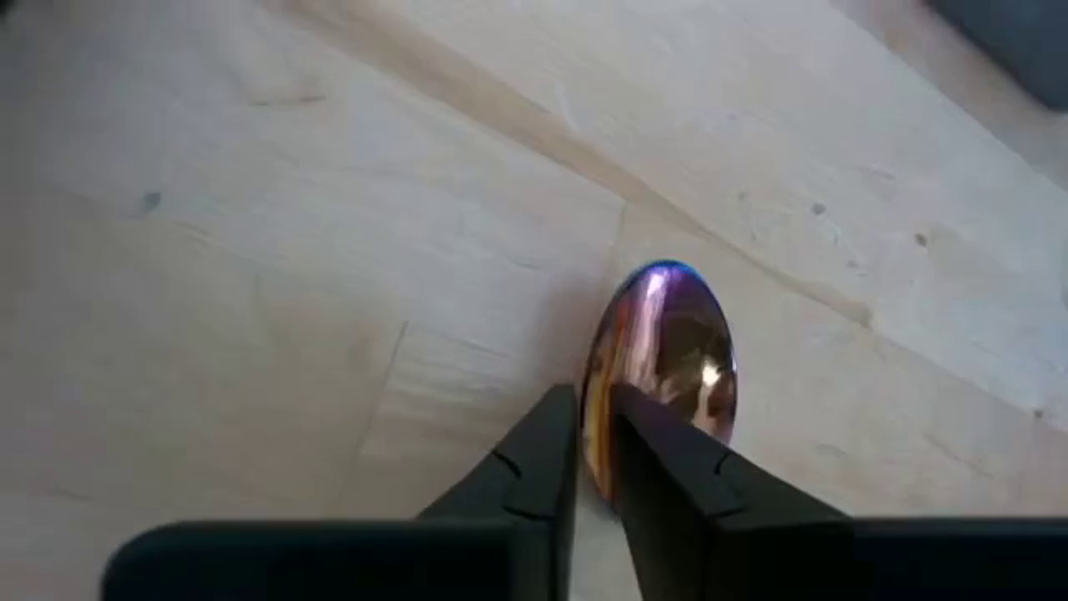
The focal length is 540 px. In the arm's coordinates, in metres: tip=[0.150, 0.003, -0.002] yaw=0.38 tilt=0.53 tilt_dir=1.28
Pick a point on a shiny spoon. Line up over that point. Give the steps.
Shiny spoon: at (664, 348)
Going straight down, the gripper lands at: (560, 393)
Offset right in the picture ≈ 0.018 m
Offset up in the picture ≈ 0.011 m
Picture right, in the arm's axes = (cos(yaw), sin(yaw)) = (cos(0.38), sin(0.38)) = (0.929, 0.371)
Picture up, in the arm's axes = (-sin(yaw), cos(yaw)) = (-0.371, 0.929)
Move = offset right × picture right + offset up × picture up = 0.018 × (0.929, 0.371) + 0.011 × (-0.371, 0.929) = (0.013, 0.017) m
New position = tip + move = (0.150, 0.003) + (0.013, 0.017) = (0.163, 0.020) m
Distance to move = √(0.013² + 0.017²) = 0.021 m
Lined up to begin with (within 0.02 m)? 0.021 ≥ 0.02, so no
